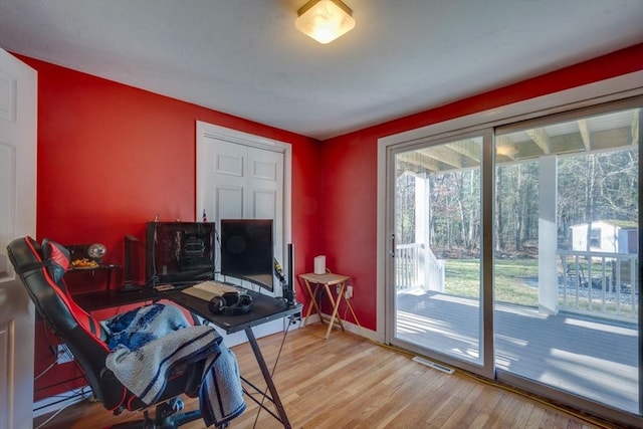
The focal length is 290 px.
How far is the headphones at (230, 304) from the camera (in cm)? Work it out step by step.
Edges: (208, 303), (251, 303)
Actual size ≈ 22.6 cm
Size in the image = 251 - 208 = 43 px
Distance = focal length × actual size / size in the image = 290 × 22.6 / 43 = 152.4 cm
